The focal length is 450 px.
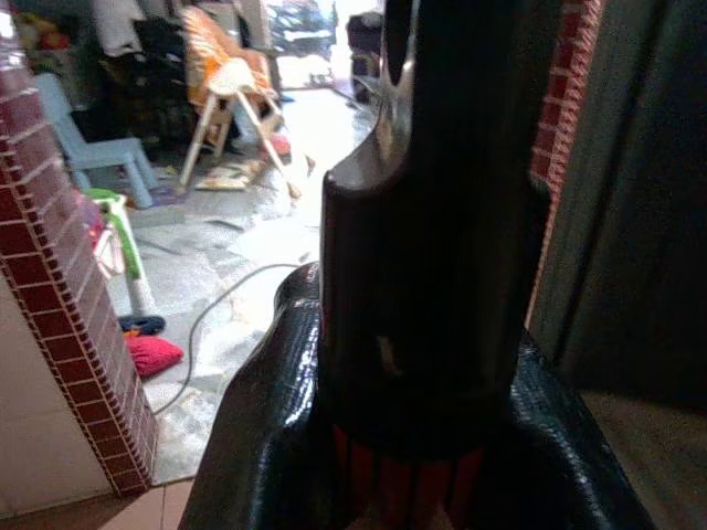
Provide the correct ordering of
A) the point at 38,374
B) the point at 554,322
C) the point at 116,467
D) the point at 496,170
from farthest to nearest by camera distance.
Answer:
the point at 554,322, the point at 116,467, the point at 38,374, the point at 496,170

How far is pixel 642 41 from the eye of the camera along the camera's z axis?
79.0 cm

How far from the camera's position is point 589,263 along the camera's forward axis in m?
1.005

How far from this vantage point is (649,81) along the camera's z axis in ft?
2.666

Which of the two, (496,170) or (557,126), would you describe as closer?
(496,170)

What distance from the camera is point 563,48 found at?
823 millimetres

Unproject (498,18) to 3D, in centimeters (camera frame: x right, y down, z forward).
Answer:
(1.7, -2.9, 5.3)

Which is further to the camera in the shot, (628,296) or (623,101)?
(628,296)

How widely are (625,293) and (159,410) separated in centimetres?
115.9

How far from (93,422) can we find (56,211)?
400 millimetres

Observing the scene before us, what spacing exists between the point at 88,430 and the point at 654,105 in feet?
4.016

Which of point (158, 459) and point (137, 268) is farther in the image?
point (137, 268)

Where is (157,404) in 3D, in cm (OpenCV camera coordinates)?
(-51.8, 37.1, 114.5)

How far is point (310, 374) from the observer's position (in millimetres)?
62

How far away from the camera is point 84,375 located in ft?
2.538

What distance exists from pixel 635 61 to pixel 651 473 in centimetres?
84.1

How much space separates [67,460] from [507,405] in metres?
1.064

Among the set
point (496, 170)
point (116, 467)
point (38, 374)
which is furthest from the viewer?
point (116, 467)

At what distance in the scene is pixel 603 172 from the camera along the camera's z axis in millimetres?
914

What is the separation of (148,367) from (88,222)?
0.423m

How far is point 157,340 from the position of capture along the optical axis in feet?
4.138

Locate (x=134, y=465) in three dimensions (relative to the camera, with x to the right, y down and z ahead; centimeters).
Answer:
(-45.8, 41.9, 90.5)

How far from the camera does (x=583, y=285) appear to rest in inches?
40.62
